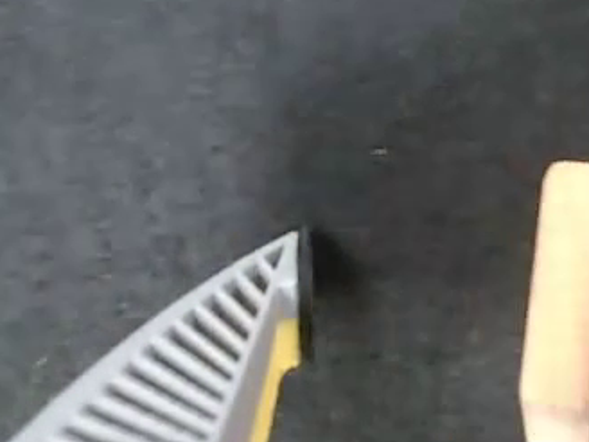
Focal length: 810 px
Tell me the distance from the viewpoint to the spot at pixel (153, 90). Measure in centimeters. About 11.0 centimeters.
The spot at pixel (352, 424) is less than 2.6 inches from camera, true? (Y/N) N.
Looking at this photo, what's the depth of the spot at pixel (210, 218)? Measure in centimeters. About 11.6 centimeters.
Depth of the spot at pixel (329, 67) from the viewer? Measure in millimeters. About 107 millimeters.
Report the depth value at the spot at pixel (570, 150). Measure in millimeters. About 109 millimeters.
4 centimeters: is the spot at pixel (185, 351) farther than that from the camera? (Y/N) Y.
